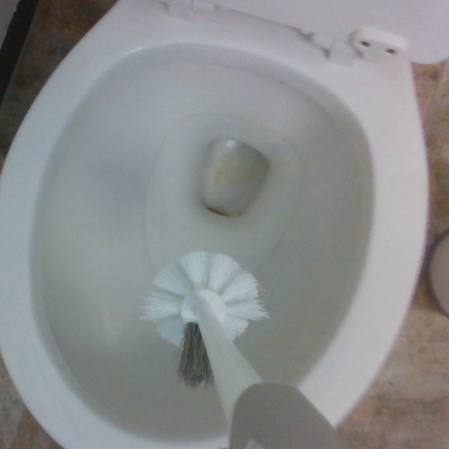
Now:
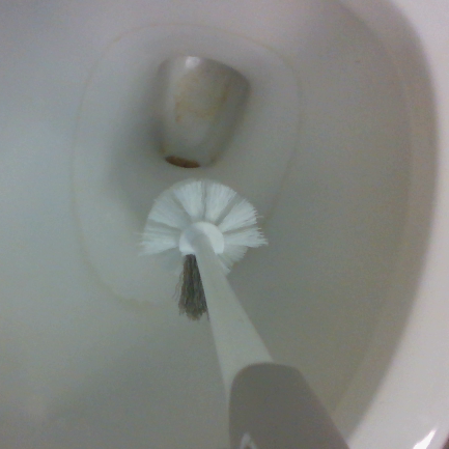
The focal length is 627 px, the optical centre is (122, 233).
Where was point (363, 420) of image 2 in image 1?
[323, 362]
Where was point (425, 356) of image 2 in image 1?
[364, 326]
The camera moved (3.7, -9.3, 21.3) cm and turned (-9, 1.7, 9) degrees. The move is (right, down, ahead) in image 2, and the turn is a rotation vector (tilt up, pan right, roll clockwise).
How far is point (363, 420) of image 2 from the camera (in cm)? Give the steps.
Same point in image 1: (323, 362)
Lens distortion: small
With the camera's turn undone = (323, 362) rotated by (9, -1.7, -9) degrees = (309, 231)
Shift in y = 231 - 420 = -189 px
Pixels from centre = 231 - 233 = -2 px
Depth = (focal length * move down - pixels from centre * move ahead) / shift = (627 * (-9.3) - (-2) * 21.3) / (-189) = (-5831.1 - (-42.6)) / (-189) = -5788.5 / (-189) = 30.6 cm
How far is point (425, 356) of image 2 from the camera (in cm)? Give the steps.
Same point in image 1: (364, 326)
Lens distortion: small
With the camera's turn undone = (364, 326) rotated by (9, -1.7, -9) degrees = (345, 190)
Shift in y = 190 - 356 = -166 px
Pixels from centre = 190 - 233 = -43 px
Depth = (focal length * move down - pixels from centre * move ahead) / shift = (627 * (-9.3) - (-43) * 21.3) / (-166) = (-5831.1 - (-915.9)) / (-166) = -4915.2 / (-166) = 29.6 cm
